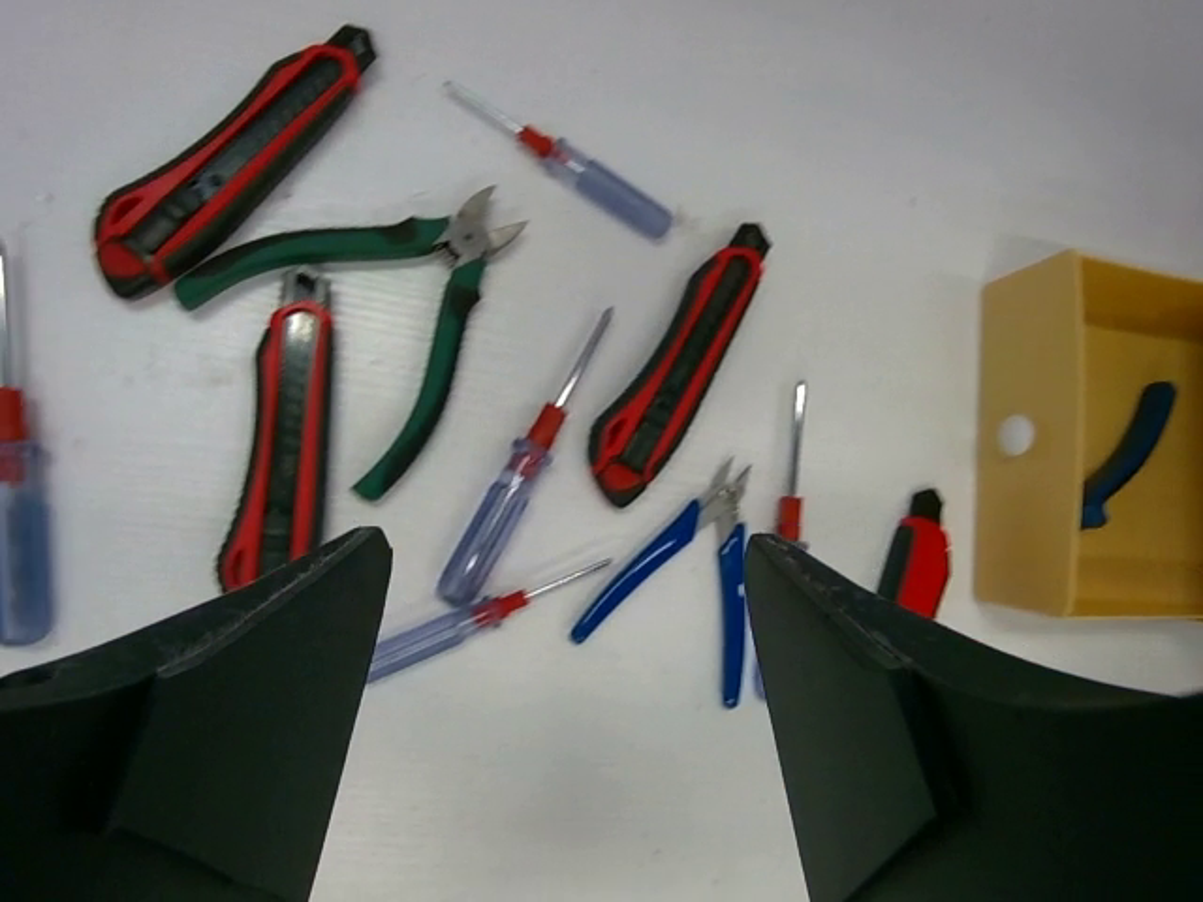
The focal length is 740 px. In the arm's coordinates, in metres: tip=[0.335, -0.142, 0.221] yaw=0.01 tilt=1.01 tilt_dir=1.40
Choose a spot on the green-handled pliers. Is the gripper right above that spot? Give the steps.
Green-handled pliers: at (461, 235)
Going straight down, the gripper lands at: (464, 538)
Error right in the image ≈ -0.006 m
Error up in the image ≈ 0.138 m
Image right, in the arm's axes = (cos(yaw), sin(yaw)) = (cos(0.01), sin(0.01)) = (1.000, 0.010)
Image up, in the arm's axes = (-sin(yaw), cos(yaw)) = (-0.010, 1.000)
Move = error right × image right + error up × image up = -0.006 × (1.000, 0.010) + 0.138 × (-0.010, 1.000) = (-0.007, 0.138) m
New position = tip + move = (0.335, -0.142) + (-0.007, 0.138) = (0.328, -0.004) m
Distance to move = √((-0.007)² + 0.138²) = 0.138 m
Lined up (within 0.02 m)? 0.138 ≥ 0.02, so no
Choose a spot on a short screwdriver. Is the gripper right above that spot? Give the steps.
Short screwdriver: at (485, 536)
Going straight down, the gripper lands at: (464, 538)
Error right in the image ≈ 0.009 m
Error up in the image ≈ 0.001 m
Image right, in the arm's axes = (cos(yaw), sin(yaw)) = (cos(0.01), sin(0.01)) = (1.000, 0.010)
Image up, in the arm's axes = (-sin(yaw), cos(yaw)) = (-0.010, 1.000)
Move = error right × image right + error up × image up = 0.009 × (1.000, 0.010) + 0.001 × (-0.010, 1.000) = (0.009, 0.001) m
New position = tip + move = (0.335, -0.142) + (0.009, 0.001) = (0.344, -0.141) m
Distance to move = √(0.009² + 0.001²) = 0.009 m
Lined up (within 0.02 m)? 0.009 < 0.02, so yes
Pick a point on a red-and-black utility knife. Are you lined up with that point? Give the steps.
Red-and-black utility knife: at (160, 224)
Going straight down, the gripper lands at: (464, 538)
Error right in the image ≈ -0.130 m
Error up in the image ≈ 0.128 m
Image right, in the arm's axes = (cos(yaw), sin(yaw)) = (cos(0.01), sin(0.01)) = (1.000, 0.010)
Image up, in the arm's axes = (-sin(yaw), cos(yaw)) = (-0.010, 1.000)
Move = error right × image right + error up × image up = -0.130 × (1.000, 0.010) + 0.128 × (-0.010, 1.000) = (-0.131, 0.127) m
New position = tip + move = (0.335, -0.142) + (-0.131, 0.127) = (0.204, -0.015) m
Distance to move = √((-0.131)² + 0.127²) = 0.182 m
Lined up (within 0.02 m)? 0.182 ≥ 0.02, so no
